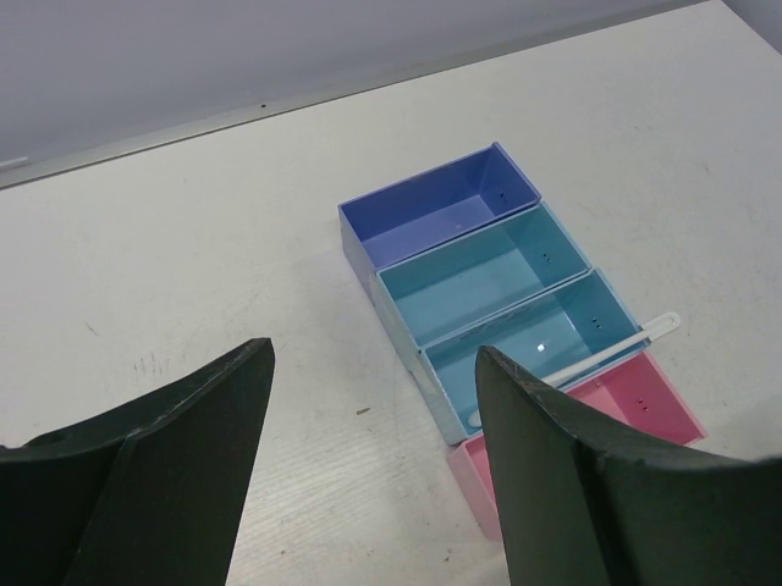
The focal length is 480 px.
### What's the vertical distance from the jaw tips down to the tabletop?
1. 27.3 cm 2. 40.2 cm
1

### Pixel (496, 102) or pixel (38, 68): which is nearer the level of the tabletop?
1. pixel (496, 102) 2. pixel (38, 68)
1

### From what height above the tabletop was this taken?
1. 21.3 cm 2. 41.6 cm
2

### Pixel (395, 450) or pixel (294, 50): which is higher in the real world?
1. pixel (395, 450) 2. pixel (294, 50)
2

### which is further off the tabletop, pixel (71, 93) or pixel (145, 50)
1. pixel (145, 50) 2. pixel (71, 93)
1

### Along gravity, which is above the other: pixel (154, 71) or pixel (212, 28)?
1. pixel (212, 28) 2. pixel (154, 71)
1

